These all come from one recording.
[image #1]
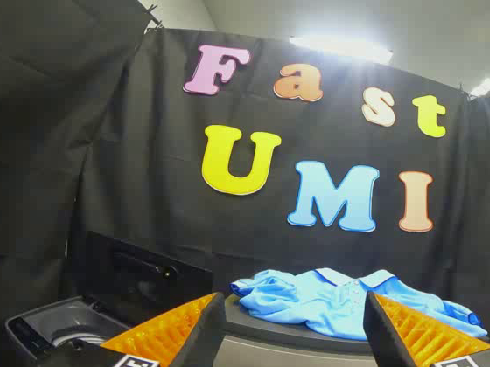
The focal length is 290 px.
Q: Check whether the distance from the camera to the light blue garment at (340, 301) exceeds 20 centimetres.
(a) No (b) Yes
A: (b) Yes
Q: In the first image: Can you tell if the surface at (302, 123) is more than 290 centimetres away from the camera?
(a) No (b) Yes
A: (a) No
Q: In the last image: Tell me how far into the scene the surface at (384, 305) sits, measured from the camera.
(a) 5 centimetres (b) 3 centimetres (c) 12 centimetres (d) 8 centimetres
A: (c) 12 centimetres
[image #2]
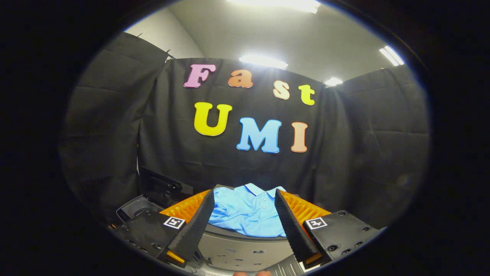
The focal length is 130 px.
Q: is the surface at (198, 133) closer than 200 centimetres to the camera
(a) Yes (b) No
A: (a) Yes
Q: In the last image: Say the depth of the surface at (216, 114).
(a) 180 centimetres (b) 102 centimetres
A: (b) 102 centimetres
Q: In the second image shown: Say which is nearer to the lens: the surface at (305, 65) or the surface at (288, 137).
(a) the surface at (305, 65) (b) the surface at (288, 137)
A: (b) the surface at (288, 137)
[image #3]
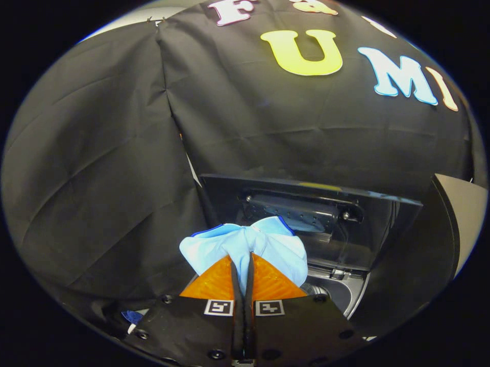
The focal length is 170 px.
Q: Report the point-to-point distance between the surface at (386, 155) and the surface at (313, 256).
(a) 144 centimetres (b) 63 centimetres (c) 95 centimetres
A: (b) 63 centimetres
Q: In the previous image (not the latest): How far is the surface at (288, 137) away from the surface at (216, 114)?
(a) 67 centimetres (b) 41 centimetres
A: (a) 67 centimetres
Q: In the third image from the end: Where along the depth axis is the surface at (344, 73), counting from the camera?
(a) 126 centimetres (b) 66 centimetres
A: (a) 126 centimetres
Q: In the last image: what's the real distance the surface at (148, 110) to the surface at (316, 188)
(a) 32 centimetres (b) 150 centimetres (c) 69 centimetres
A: (c) 69 centimetres
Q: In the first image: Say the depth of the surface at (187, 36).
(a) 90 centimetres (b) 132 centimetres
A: (b) 132 centimetres
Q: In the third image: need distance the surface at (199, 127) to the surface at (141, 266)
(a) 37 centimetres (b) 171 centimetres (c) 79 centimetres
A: (c) 79 centimetres
